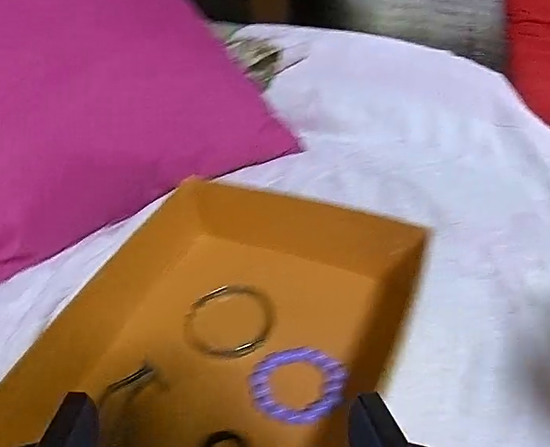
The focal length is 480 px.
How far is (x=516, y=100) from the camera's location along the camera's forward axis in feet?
2.214

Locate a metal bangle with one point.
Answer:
[230,322]

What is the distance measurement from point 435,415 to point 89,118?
38.7 cm

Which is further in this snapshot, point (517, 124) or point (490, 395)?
point (517, 124)

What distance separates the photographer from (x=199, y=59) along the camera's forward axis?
1.751ft

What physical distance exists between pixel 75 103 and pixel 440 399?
15.82 inches

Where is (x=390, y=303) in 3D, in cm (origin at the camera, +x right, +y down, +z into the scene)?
(8.3, 5.5, 33.4)

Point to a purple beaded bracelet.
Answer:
[298,387]

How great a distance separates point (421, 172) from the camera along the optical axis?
1.769ft

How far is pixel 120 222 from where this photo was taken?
0.453 m

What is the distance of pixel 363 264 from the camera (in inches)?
14.16

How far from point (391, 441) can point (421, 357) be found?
0.242m

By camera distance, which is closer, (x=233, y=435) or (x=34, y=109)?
(x=233, y=435)

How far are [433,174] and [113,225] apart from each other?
35.7cm

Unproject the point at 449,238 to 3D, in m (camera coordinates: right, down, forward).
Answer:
(0.161, 0.011, 0.424)

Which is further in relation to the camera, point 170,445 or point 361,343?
point 361,343

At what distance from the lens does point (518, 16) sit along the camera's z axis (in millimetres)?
850

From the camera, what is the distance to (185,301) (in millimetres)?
357

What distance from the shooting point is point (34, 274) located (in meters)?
0.399

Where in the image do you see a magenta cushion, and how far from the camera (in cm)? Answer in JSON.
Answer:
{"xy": [71, 101], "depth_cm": 42.4}
